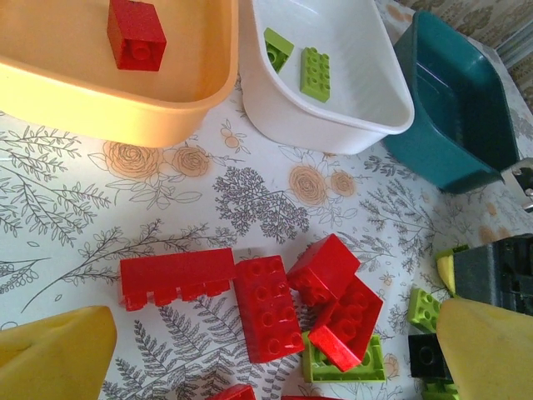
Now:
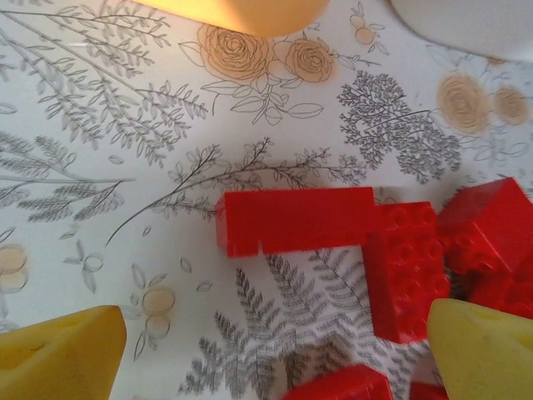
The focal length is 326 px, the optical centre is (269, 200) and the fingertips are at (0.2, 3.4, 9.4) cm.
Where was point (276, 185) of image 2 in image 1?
[166, 253]
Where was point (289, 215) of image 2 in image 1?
[169, 272]
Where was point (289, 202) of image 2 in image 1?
[170, 263]
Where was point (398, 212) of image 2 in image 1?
[254, 264]
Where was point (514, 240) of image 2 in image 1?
[337, 276]
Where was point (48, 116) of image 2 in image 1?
out of view
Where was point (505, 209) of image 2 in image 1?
[330, 255]
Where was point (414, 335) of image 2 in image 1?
[272, 353]
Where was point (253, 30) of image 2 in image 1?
[145, 144]
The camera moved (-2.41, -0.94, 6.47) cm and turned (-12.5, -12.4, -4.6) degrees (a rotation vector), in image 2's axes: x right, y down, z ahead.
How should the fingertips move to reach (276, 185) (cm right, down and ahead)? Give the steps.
Match in image 1: (166, 253)
Lens distortion: small
With the camera's turn undone = (166, 253) rotated by (12.5, 12.4, 4.6) degrees = (240, 175)
Parallax in x = 240 − 276 = -36 px
Pixels from centre = 240 − 269 = -29 px
Depth = (focal length × move right − pixels from centre × move ahead) / parallax = (326 × (-2.41) − (-29) × 6.47) / (-36) = (-785.66 − (-187.63)) / (-36) = -598.03 / (-36) = 16.6 cm
Right of the camera = (x − centre x) × depth / focal length = (276 − 269) × 16.6 / 326 = 0.4 cm
Down from the camera = (y − centre y) × depth / focal length = (185 − 200) × 16.6 / 326 = -0.8 cm
Offset = (right, down, depth) − fingertips = (0.4, -0.8, 16.6) − (0.2, 3.4, 9.4) = (0.2, -4.2, 7.2) cm
Would closing now pinch that exact spot? no
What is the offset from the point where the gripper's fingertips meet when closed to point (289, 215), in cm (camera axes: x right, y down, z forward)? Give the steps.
Match in image 1: (169, 272)
Lens distortion: small
With the camera's turn undone = (169, 272) rotated by (12.5, 12.4, 4.6) degrees = (242, 193)
Parallax in x = 242 − 289 = -47 px
Pixels from centre = 242 − 269 = -27 px
Depth = (focal length × move right − pixels from centre × move ahead) / parallax = (326 × (-2.41) − (-27) × 6.47) / (-47) = (-785.66 − (-174.69)) / (-47) = -610.97 / (-47) = 13.0 cm
Right of the camera = (x − centre x) × depth / focal length = (289 − 269) × 13.0 / 326 = 0.8 cm
Down from the camera = (y − centre y) × depth / focal length = (215 − 200) × 13.0 / 326 = 0.6 cm
Offset = (right, down, depth) − fingertips = (0.8, 0.6, 13.0) − (0.2, 3.4, 9.4) = (0.6, -2.8, 3.6) cm
Would closing now pinch that exact spot? no
